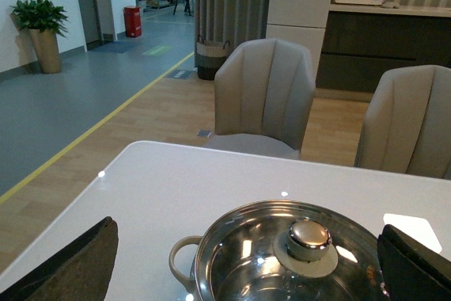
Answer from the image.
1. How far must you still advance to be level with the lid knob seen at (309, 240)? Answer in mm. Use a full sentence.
Ignoring sideways offset, the lid knob seen at (309, 240) is ahead of the fingertips along the tool axis by 174 mm.
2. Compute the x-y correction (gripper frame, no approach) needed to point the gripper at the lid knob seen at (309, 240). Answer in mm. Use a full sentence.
Aiming the tool tip at the lid knob seen at (309, 240) without moving forward requires 89 mm right and 169 mm down.
